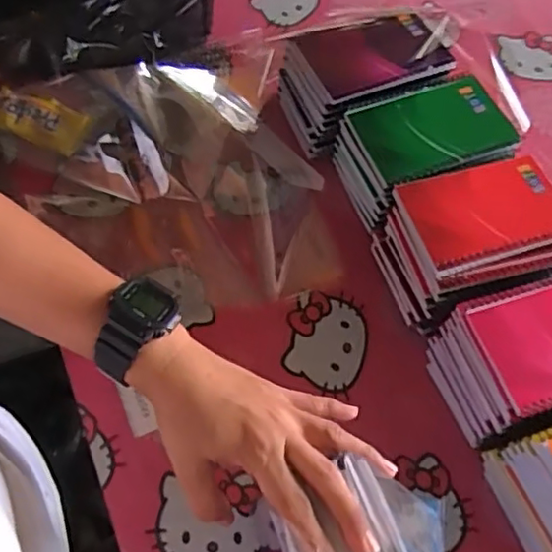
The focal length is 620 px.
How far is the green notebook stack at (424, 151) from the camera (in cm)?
57.3
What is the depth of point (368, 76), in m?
0.56
